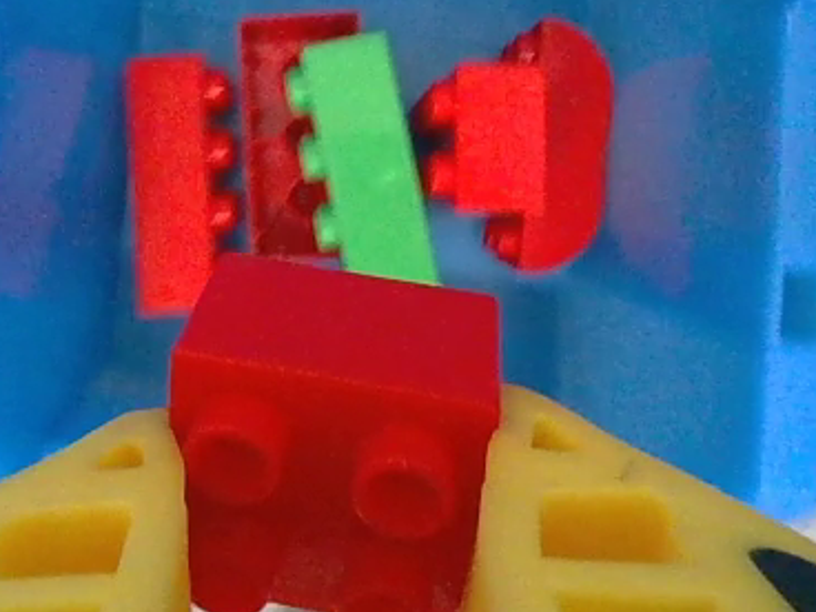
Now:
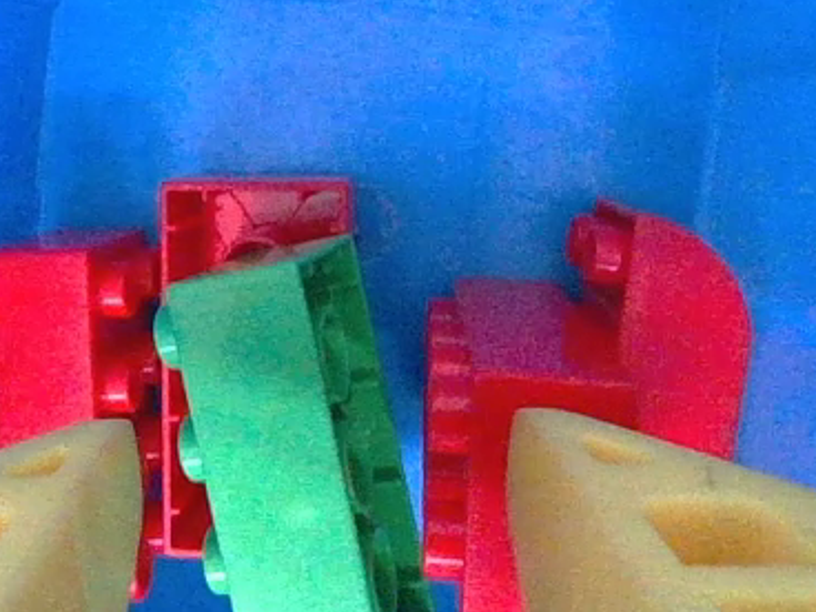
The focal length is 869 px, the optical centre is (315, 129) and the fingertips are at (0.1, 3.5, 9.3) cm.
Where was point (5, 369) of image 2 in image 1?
[147, 138]
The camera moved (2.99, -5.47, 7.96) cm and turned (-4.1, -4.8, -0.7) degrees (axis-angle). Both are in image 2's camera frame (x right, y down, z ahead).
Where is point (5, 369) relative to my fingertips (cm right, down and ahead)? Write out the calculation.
Same point in image 1: (147, 138)
Lens distortion: small
With the camera's turn undone = (147, 138) rotated by (4.1, 4.8, 0.7) degrees = (222, 74)
Shift in y = 74 − 369 = -295 px
Pixels from centre = 74 − 129 = -55 px
Depth = (focal length × move down − pixels from centre × move ahead) ÷ shift = (869 × (-5.47) − (-55) × 7.96) ÷ (-295) = (-4753.43 − (-437.8)) ÷ (-295) = -4315.63 ÷ (-295) = 14.6 cm
Right of the camera = (x − centre x) × depth ÷ focal length = (5 − 315) × 14.6 ÷ 869 = -5.2 cm
Down from the camera = (y − centre y) × depth ÷ focal length = (369 − 129) × 14.6 ÷ 869 = 4.0 cm
Offset = (right, down, depth) − fingertips = (-5.2, 4.0, 14.6) − (0.1, 3.5, 9.3) = (-5.3, 0.5, 5.3) cm
Between the fingers? no
